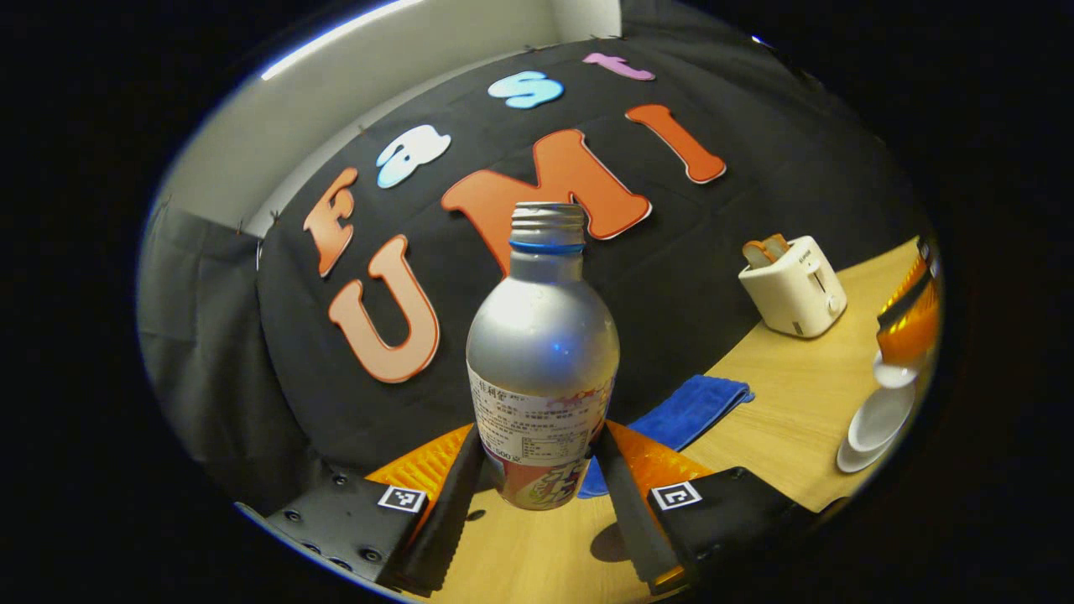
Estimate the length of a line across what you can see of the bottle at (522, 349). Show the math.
Real size ≈ 5.2 cm
Edges: (468, 335), (615, 373)
Size in pixels = sqrt((615 - 468)^2 + (373 - 335)^2) = 152 px
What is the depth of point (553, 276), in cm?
8.4
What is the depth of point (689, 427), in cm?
28.7
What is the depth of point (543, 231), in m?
0.080
